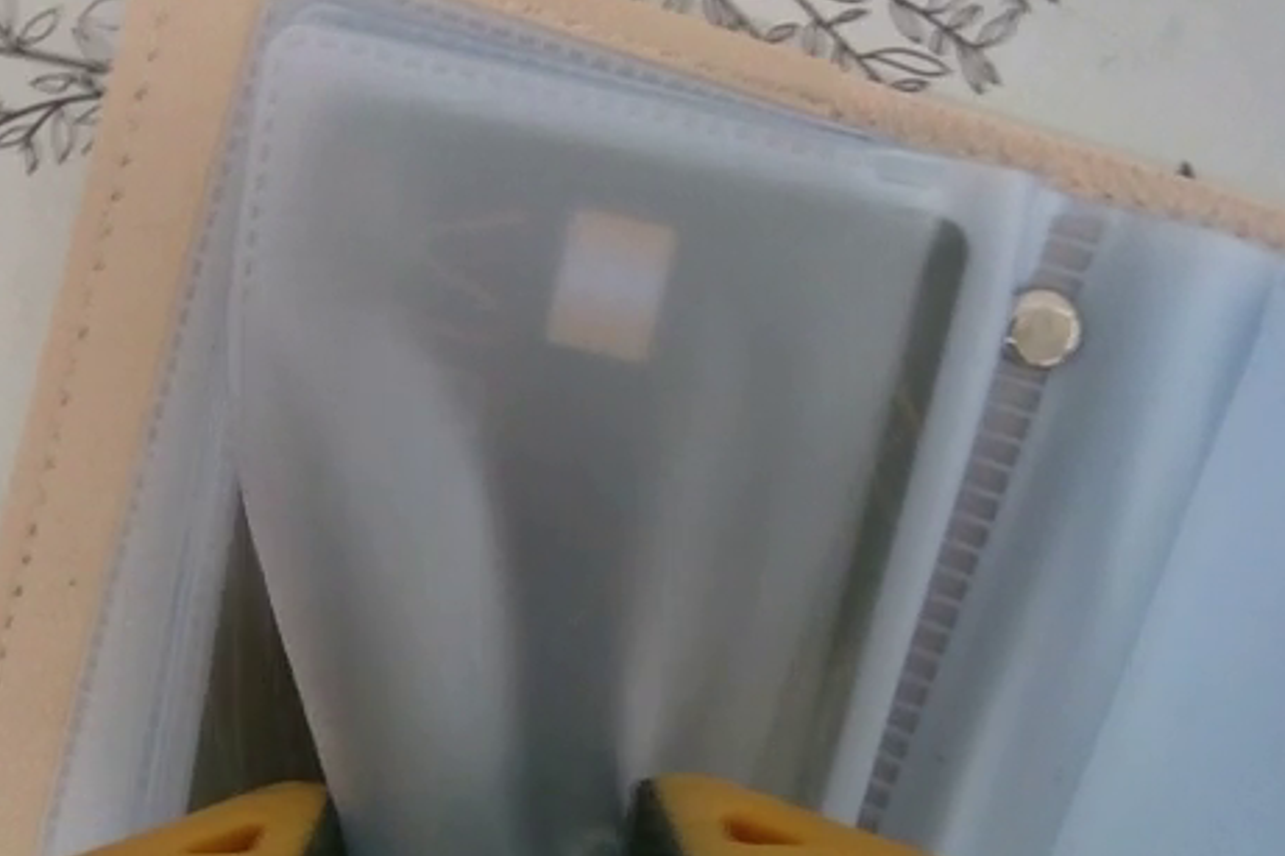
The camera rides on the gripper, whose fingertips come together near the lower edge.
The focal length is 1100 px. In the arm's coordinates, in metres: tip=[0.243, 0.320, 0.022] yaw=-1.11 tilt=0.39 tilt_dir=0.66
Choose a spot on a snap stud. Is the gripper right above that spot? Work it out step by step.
Snap stud: at (1041, 327)
Spot straight below the gripper: (494, 824)
Error right in the picture ≈ 0.046 m
Error up in the picture ≈ 0.043 m
Picture right, in the arm's axes = (cos(yaw), sin(yaw)) = (cos(-1.11), sin(-1.11)) = (0.445, -0.896)
Picture up, in the arm's axes = (-sin(yaw), cos(yaw)) = (0.896, 0.445)
Move = error right × picture right + error up × picture up = 0.046 × (0.445, -0.896) + 0.043 × (0.896, 0.445) = (0.059, -0.022) m
Target = tip + move = (0.243, 0.320) + (0.059, -0.022) = (0.302, 0.298) m
Length of the move = √(0.059² + (-0.022)²) = 0.063 m
Lined up (within 0.02 m)? 0.063 ≥ 0.02, so no
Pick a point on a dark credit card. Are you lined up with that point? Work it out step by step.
Dark credit card: at (734, 299)
Spot straight below the gripper: (494, 824)
Error right in the picture ≈ 0.020 m
Error up in the picture ≈ 0.046 m
Picture right, in the arm's axes = (cos(yaw), sin(yaw)) = (cos(-1.11), sin(-1.11)) = (0.445, -0.896)
Picture up, in the arm's axes = (-sin(yaw), cos(yaw)) = (0.896, 0.445)
Move = error right × picture right + error up × picture up = 0.020 × (0.445, -0.896) + 0.046 × (0.896, 0.445) = (0.050, 0.003) m
Target = tip + move = (0.243, 0.320) + (0.050, 0.003) = (0.293, 0.323) m
Length of the move = √(0.050² + 0.003²) = 0.050 m
Lined up (within 0.02 m)? 0.050 ≥ 0.02, so no
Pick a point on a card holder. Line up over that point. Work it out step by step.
Card holder: at (121, 327)
Spot straight below the gripper: (494, 824)
Error right in the picture ≈ -0.034 m
Error up in the picture ≈ 0.044 m
Picture right, in the arm's axes = (cos(yaw), sin(yaw)) = (cos(-1.11), sin(-1.11)) = (0.445, -0.896)
Picture up, in the arm's axes = (-sin(yaw), cos(yaw)) = (0.896, 0.445)
Move = error right × picture right + error up × picture up = -0.034 × (0.445, -0.896) + 0.044 × (0.896, 0.445) = (0.024, 0.050) m
Target = tip + move = (0.243, 0.320) + (0.024, 0.050) = (0.267, 0.370) m
Length of the move = √(0.024² + 0.050²) = 0.055 m
Lined up already (within 0.02 m)? 0.055 ≥ 0.02, so no
